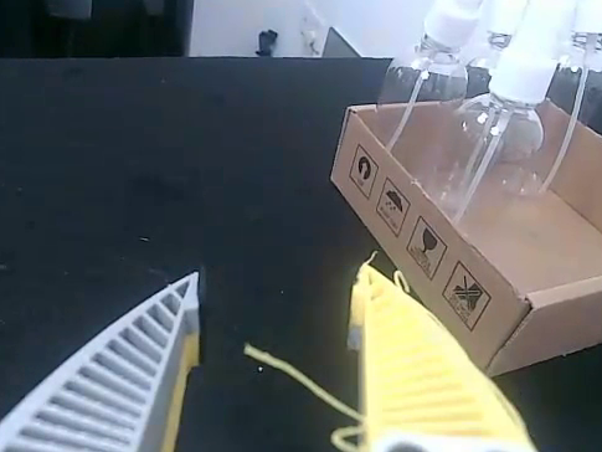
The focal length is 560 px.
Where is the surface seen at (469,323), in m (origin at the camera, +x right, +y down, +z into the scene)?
(0.071, 0.041, 0.247)

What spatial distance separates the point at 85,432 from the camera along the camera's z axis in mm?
83

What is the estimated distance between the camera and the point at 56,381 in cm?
8.9

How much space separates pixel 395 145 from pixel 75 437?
0.260m

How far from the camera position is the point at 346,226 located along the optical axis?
32.3 centimetres

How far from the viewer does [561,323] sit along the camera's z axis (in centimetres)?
23.6

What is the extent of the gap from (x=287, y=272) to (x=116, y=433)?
204mm

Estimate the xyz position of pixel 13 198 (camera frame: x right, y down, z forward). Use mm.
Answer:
(-151, -15, 288)

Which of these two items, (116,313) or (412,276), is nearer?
(116,313)

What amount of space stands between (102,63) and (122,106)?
6.2 centimetres

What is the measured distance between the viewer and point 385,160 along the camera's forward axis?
11.37 inches

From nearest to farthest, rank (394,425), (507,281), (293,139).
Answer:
(394,425) < (507,281) < (293,139)

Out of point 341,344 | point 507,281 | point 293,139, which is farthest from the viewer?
point 293,139

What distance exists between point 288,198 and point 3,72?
22.3 centimetres

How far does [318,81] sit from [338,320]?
24.4 centimetres

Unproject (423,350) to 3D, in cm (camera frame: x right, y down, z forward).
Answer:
(2.2, 2.2, 10.4)

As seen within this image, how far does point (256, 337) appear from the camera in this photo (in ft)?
0.831

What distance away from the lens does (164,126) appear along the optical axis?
1.198 ft

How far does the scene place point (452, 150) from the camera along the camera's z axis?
0.278m

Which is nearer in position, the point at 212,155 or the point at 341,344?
the point at 341,344

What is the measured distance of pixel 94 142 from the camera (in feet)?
1.105

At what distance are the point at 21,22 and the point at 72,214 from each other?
0.484 meters

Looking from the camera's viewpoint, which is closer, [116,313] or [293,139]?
[116,313]
